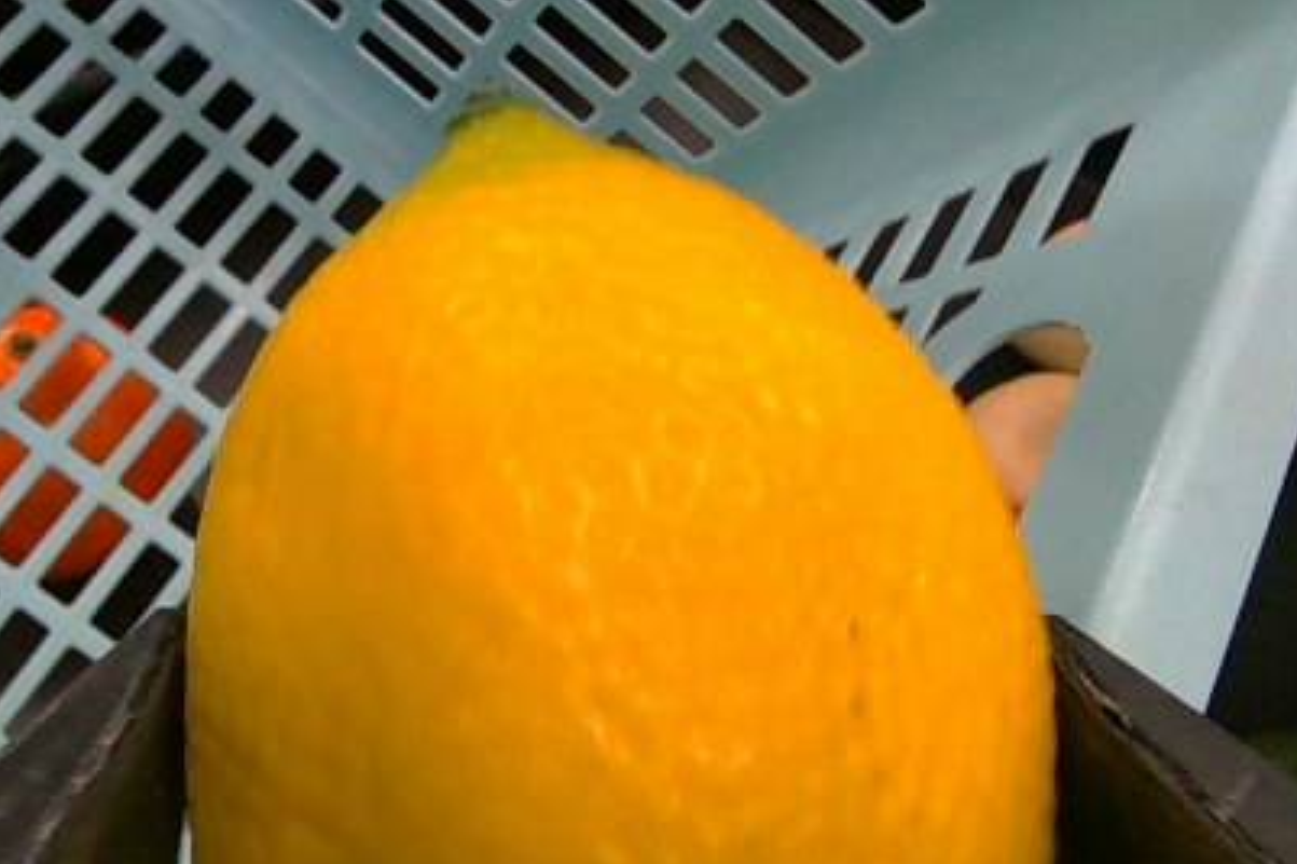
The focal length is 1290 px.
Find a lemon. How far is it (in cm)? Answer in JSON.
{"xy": [625, 687], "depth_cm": 7.2}
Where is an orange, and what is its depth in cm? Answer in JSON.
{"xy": [37, 321], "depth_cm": 30.4}
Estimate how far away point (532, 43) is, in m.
0.291
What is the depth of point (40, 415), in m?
0.303
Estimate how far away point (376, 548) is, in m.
0.077
